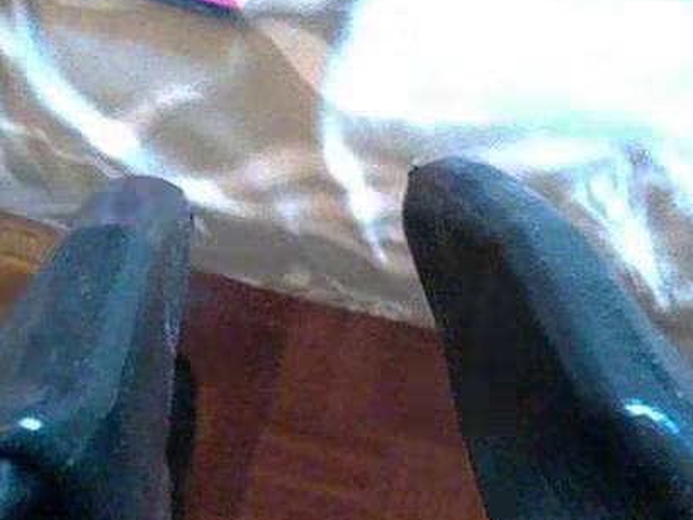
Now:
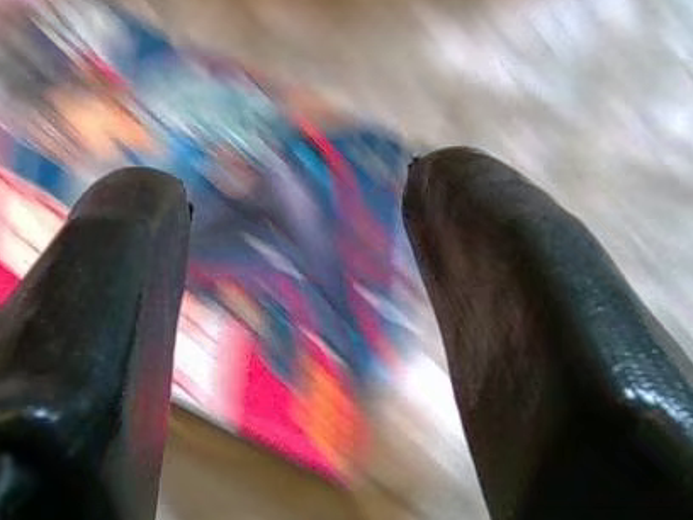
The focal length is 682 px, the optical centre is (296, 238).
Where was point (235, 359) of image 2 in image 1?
out of view
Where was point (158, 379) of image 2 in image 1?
on the gripper
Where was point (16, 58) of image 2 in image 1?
out of view
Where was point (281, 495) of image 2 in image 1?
[179, 49]
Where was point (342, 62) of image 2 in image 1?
out of view
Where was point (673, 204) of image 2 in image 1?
out of view
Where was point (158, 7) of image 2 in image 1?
out of view
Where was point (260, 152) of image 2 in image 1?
out of view
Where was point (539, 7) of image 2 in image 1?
out of view
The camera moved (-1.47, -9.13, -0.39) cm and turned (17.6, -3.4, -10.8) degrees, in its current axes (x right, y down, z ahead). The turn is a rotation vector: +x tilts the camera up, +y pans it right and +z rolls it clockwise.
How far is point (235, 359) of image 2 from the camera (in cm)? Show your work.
Same point in image 1: out of view, so can't triangulate
Depth by eye ~ 24.7 cm
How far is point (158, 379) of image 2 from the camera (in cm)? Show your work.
Same point in image 1: it moves with the camera, so can't triangulate
Depth by eye ~ 7.4 cm
